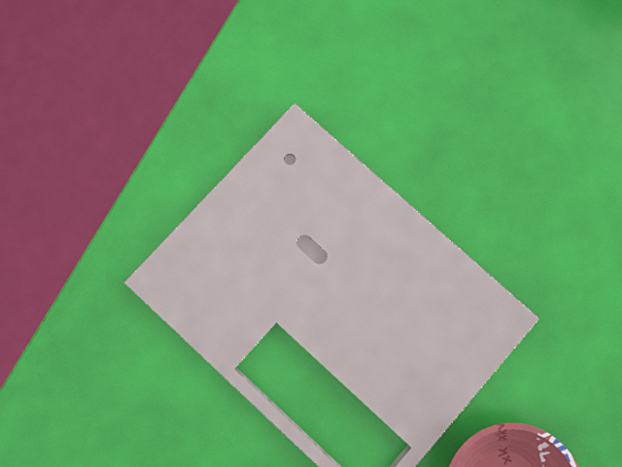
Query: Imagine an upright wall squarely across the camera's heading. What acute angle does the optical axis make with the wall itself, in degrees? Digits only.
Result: 7
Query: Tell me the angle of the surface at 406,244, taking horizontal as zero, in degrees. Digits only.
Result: 0
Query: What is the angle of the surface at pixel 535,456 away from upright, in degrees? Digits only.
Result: 45
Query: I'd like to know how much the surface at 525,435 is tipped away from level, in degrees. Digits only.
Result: 49
